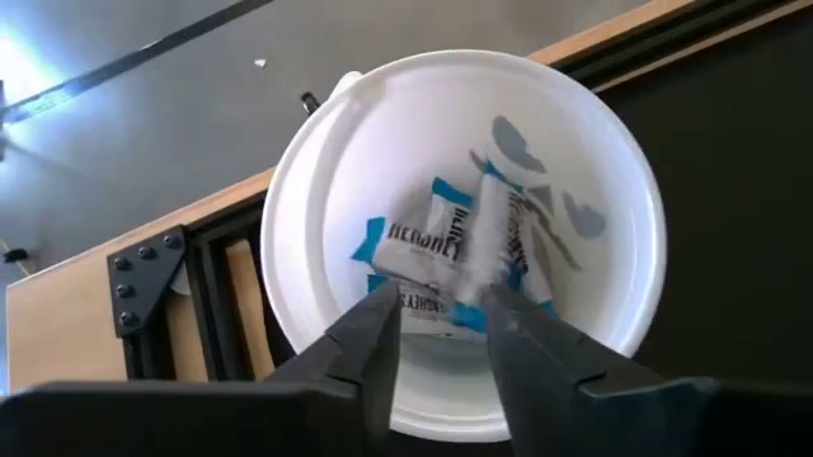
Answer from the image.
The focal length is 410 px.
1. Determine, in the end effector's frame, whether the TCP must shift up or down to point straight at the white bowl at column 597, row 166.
up
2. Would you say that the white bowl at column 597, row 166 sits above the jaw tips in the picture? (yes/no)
yes
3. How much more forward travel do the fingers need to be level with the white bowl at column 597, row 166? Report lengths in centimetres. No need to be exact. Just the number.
7
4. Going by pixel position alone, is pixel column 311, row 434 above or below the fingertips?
below
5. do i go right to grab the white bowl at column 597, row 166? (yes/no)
yes
